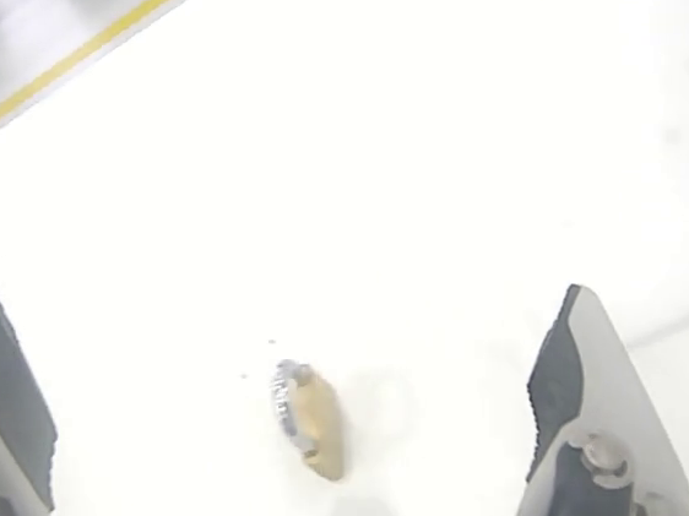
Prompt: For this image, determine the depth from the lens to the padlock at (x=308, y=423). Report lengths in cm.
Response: 24.7

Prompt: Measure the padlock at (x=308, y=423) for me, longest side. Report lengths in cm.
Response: 5.6

